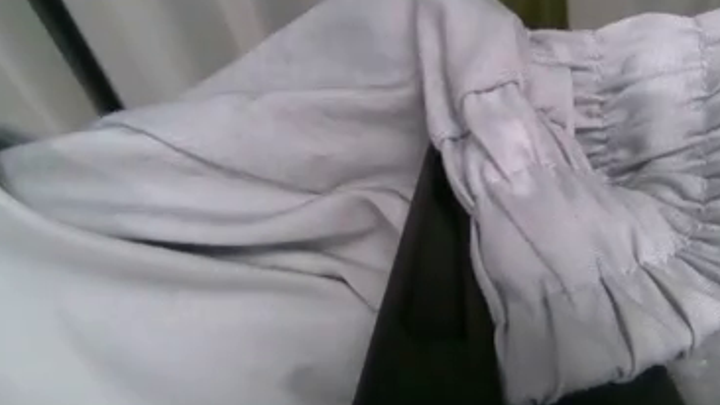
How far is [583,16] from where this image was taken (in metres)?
1.396

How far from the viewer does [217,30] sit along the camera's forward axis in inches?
48.89

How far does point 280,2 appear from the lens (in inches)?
47.37

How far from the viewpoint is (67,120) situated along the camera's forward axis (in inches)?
48.78

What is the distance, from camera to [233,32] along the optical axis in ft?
4.107

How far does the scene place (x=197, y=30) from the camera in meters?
1.228
